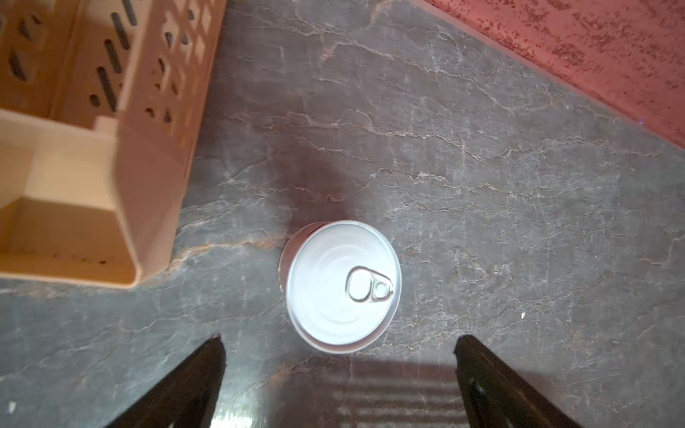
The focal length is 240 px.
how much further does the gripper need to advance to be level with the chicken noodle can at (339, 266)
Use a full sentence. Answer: The gripper's remaining advance to be level with the chicken noodle can at (339, 266) is 0.057 m.
